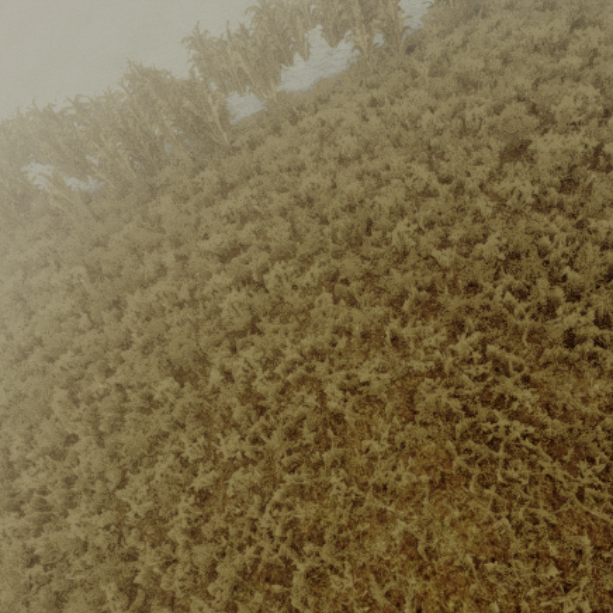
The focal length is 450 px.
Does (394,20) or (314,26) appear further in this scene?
(314,26)

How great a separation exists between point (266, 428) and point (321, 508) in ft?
5.05

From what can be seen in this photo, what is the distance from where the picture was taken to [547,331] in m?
6.80

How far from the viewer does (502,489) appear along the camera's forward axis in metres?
6.37

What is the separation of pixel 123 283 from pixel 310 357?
15.2 ft

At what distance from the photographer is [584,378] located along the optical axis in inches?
266

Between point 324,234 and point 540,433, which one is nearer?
point 540,433

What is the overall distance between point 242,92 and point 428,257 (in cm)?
837

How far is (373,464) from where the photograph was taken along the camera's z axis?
6980mm

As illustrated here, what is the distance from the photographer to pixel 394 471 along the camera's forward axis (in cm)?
636

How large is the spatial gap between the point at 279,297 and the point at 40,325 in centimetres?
575

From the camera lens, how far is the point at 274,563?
653 cm

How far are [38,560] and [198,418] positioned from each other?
345 centimetres

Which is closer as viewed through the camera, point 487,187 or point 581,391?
point 581,391

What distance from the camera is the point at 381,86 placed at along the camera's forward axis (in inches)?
421

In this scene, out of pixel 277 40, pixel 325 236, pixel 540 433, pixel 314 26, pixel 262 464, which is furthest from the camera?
pixel 314 26

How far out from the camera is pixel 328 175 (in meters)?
9.80

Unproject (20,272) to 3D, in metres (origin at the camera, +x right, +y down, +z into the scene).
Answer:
(-7.12, -0.88, 10.87)

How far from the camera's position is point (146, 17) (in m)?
19.9

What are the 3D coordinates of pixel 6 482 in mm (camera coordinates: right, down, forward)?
(-5599, 3254, 8409)

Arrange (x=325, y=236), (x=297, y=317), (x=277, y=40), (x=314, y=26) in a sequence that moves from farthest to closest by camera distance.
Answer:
(x=314, y=26) → (x=277, y=40) → (x=325, y=236) → (x=297, y=317)

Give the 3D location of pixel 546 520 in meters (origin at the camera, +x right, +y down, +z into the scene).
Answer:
(3.04, 2.71, 6.08)

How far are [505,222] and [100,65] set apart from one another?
62.1 feet
